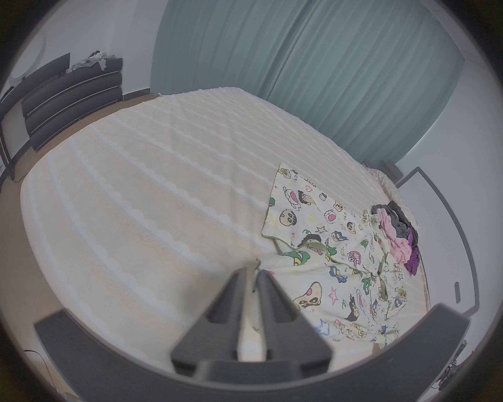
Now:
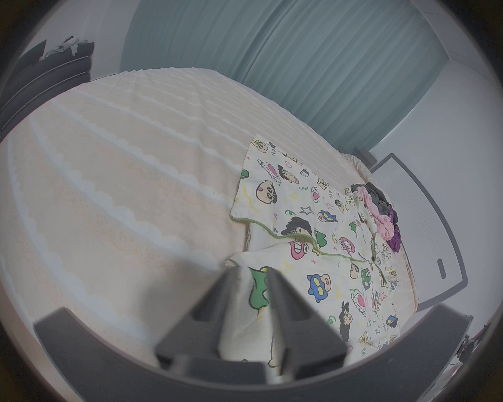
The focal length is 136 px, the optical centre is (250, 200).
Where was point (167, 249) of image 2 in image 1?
[211, 271]
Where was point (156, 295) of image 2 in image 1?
[203, 300]
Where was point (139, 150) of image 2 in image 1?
[186, 193]
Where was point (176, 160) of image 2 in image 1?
[215, 202]
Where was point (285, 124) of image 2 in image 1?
[308, 145]
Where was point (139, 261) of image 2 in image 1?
[193, 279]
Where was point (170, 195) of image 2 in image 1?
[213, 233]
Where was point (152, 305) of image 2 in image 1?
[200, 306]
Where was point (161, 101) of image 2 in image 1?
[196, 138]
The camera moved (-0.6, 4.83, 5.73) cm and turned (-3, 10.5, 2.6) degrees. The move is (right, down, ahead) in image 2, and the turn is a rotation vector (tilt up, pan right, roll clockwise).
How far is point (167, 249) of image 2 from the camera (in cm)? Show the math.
In image 1: (211, 271)
Lens distortion: too large to triangulate
Estimated depth ≈ 10.3 cm
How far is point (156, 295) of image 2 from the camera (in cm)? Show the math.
In image 1: (203, 300)
Lens distortion: too large to triangulate
Estimated depth ≈ 7.8 cm
